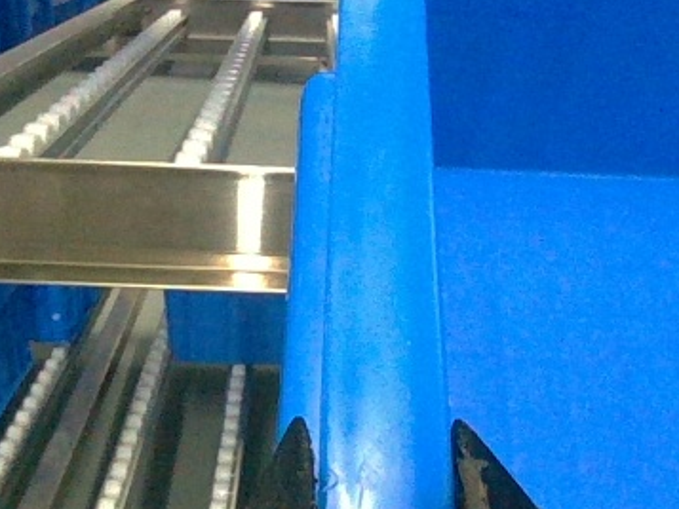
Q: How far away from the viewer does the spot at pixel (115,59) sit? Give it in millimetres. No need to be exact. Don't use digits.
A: Nine hundred eighty-two millimetres.
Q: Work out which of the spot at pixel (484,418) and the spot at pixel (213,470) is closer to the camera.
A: The spot at pixel (484,418).
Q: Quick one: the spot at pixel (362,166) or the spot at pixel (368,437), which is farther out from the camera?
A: The spot at pixel (362,166).
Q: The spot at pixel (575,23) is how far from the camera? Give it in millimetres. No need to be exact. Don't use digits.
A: Two hundred fifty-nine millimetres.
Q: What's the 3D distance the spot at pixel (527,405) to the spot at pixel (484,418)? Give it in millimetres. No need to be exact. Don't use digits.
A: Sixteen millimetres.
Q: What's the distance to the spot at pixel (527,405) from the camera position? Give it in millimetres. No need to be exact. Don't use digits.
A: Two hundred fifty-eight millimetres.
